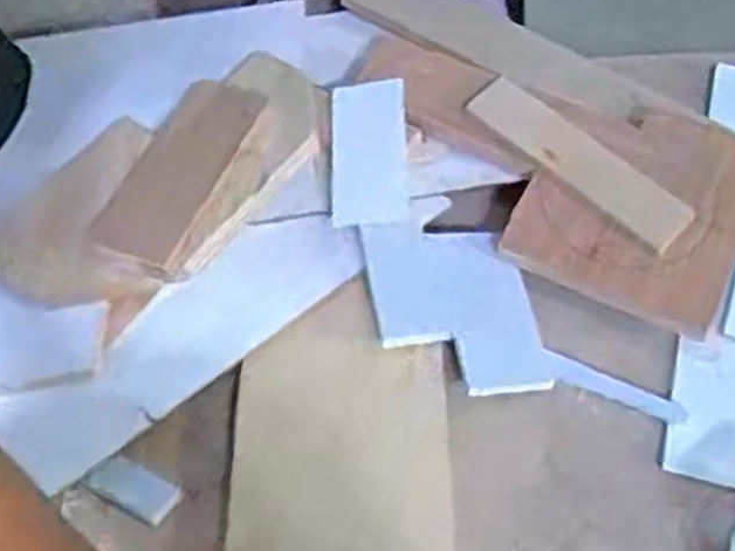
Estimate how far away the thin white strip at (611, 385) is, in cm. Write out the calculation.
Endpoints: (543, 357), (686, 414)
True size ≈ 9.9 cm
Size in the image = √((686 - 543)² + (414 - 357)²) = 154 px
Focal length ≈ 930 px
Depth = focal length · true size / size in the image = 930 · 9.9 / 154 = 59.8 cm
